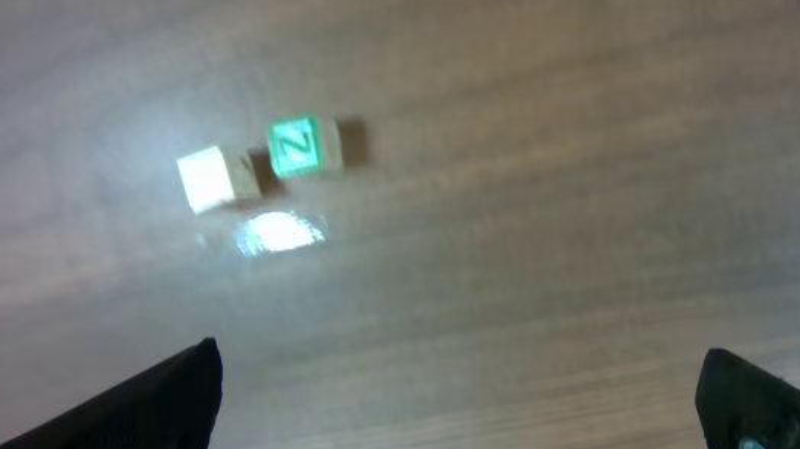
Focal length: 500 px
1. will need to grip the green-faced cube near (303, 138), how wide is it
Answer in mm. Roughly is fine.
39 mm.
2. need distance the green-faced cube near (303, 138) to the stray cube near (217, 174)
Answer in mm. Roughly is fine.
56 mm.
